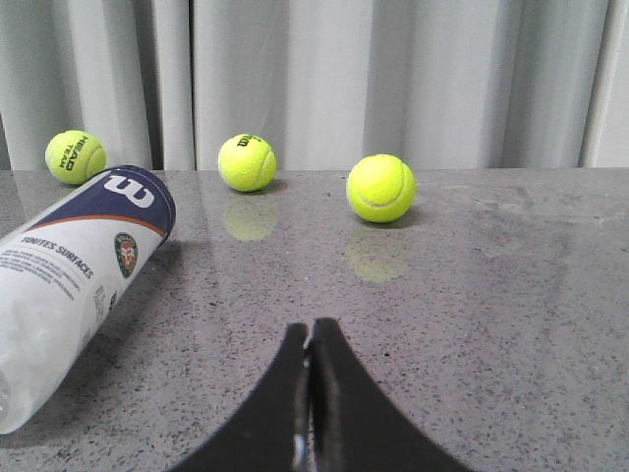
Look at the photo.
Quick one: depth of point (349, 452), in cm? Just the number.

6.4

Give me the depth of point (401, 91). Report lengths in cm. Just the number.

66.0

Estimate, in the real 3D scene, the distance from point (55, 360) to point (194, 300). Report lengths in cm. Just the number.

12.1

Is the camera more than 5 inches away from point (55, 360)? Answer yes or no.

Yes

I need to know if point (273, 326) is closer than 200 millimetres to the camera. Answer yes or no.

No

